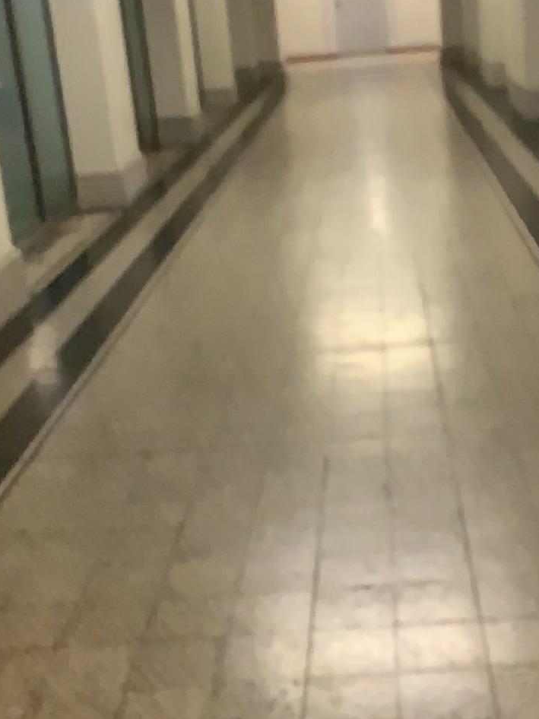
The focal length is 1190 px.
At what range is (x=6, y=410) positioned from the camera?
453 cm

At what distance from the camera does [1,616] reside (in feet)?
10.0

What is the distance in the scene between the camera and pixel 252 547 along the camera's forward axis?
10.7ft

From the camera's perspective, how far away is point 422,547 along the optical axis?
316 centimetres

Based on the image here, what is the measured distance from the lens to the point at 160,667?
275 cm

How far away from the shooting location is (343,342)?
16.0ft

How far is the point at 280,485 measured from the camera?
364 centimetres

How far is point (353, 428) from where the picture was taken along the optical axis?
4012mm
